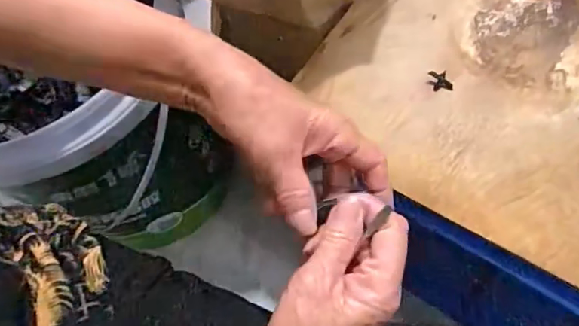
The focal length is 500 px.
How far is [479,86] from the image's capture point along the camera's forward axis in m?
0.478

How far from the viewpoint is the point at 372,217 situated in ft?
0.981

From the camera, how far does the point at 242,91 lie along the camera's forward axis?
11.91 inches

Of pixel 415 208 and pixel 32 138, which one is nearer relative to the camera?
pixel 415 208

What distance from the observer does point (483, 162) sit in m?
0.444

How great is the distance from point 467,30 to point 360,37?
113mm

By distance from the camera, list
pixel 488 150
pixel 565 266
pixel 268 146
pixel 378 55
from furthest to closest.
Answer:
pixel 378 55, pixel 488 150, pixel 565 266, pixel 268 146

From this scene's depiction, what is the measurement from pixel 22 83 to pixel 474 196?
47.7cm

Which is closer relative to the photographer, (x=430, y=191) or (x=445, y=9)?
(x=430, y=191)

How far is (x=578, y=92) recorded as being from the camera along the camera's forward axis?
45.4cm

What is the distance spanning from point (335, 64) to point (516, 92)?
185 mm

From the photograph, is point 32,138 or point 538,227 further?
point 32,138

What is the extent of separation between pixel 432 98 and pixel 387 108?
0.046 metres

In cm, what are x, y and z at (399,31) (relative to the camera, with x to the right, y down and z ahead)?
(11.6, -13.9, 51.6)

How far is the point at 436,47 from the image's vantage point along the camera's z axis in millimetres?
503

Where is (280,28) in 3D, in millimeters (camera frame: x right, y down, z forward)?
(-10, -158, 586)

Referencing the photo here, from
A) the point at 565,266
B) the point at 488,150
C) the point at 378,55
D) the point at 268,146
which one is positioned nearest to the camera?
the point at 268,146

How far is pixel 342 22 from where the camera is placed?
54.1cm

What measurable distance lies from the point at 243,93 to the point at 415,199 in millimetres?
210

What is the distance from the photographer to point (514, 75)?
0.475 meters

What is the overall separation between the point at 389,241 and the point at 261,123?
10.2 centimetres

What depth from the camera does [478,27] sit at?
0.507 meters

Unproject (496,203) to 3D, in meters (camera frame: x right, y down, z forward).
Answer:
(0.182, 0.036, 0.427)
